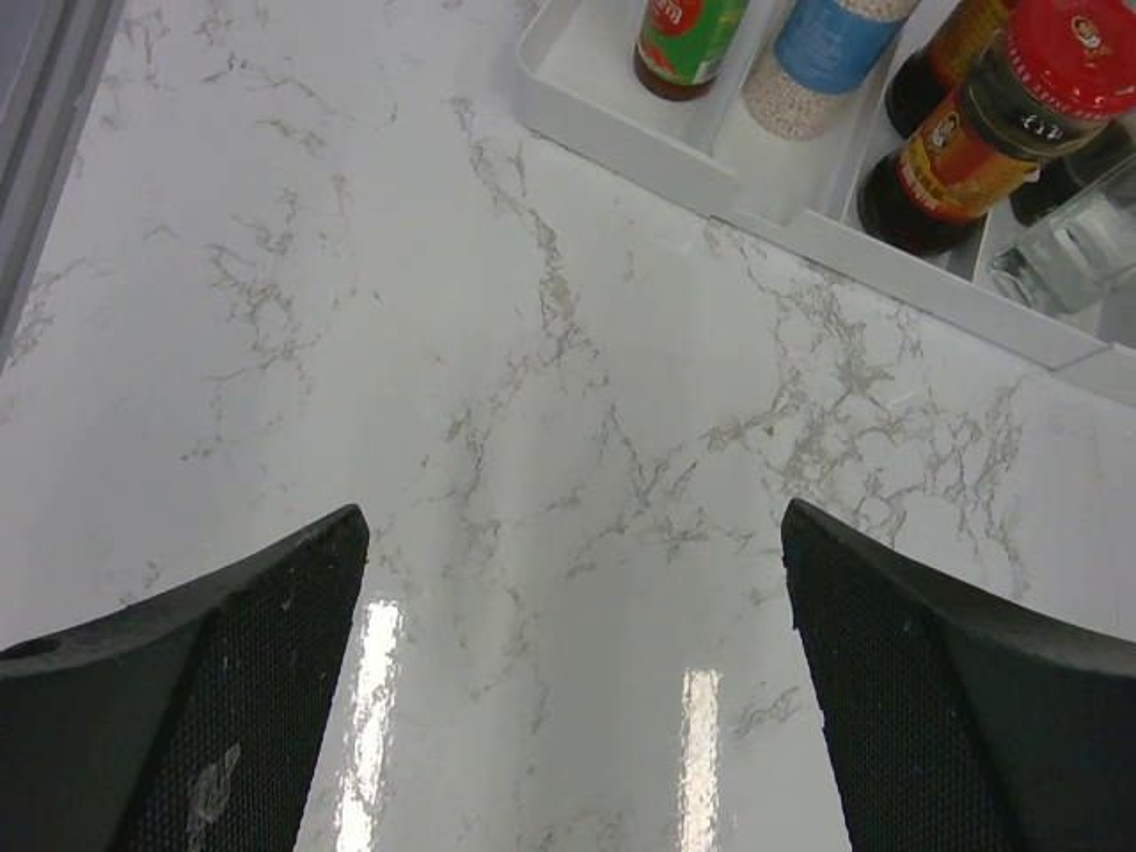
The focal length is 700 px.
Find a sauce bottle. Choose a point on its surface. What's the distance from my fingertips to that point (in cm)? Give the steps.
Where the fingertips would meet: at (570, 515), depth ≈ 14.9 cm
Sauce bottle: at (687, 34), depth ≈ 37.3 cm
Forward = object depth − fingertip depth = 37.3 − 14.9 = 22.4 cm
Right of the fingertips ≈ 6.1 cm
Down from the fingertips ≈ -23.1 cm
Total distance = √(forward² + right² + down²) = √(22.4² + 6.1² + (-23.1)²) = 32.8 cm
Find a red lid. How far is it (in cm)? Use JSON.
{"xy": [1071, 48], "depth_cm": 28.6}
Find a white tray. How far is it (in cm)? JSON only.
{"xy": [803, 196], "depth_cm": 41.4}
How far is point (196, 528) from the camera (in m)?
0.32
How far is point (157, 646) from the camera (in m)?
0.08
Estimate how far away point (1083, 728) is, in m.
0.06
